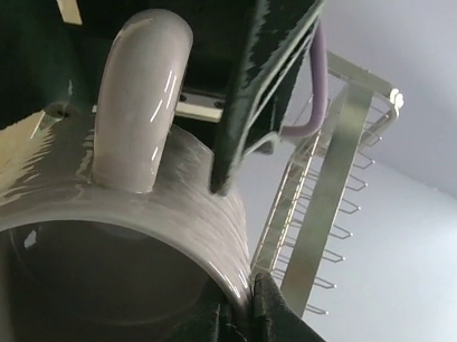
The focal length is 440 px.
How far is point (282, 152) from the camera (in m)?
0.92
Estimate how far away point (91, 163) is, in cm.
11.6
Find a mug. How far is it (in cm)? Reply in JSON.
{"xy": [87, 249], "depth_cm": 16.0}
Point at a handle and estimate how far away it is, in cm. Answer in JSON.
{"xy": [146, 59], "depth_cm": 9.8}
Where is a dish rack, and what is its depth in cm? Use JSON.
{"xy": [321, 183], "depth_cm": 44.8}
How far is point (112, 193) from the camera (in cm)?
10.5
